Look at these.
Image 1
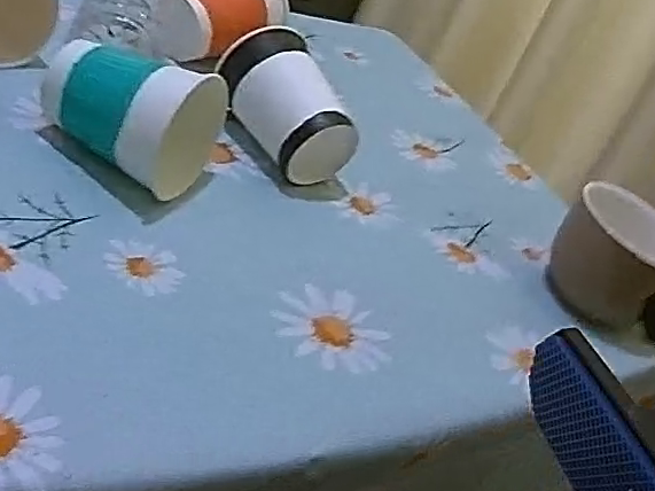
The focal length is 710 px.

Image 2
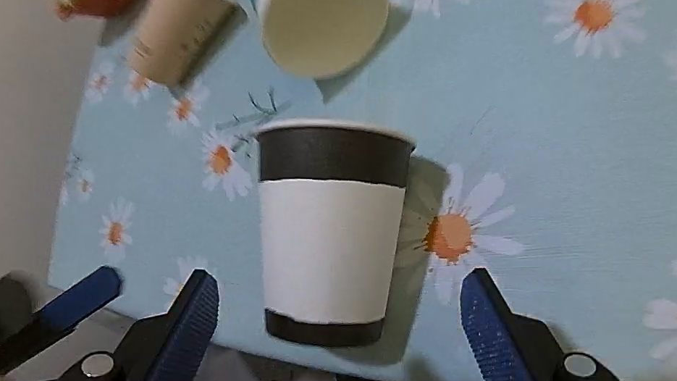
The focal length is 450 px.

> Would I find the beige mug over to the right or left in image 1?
Right
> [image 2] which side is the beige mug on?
Left
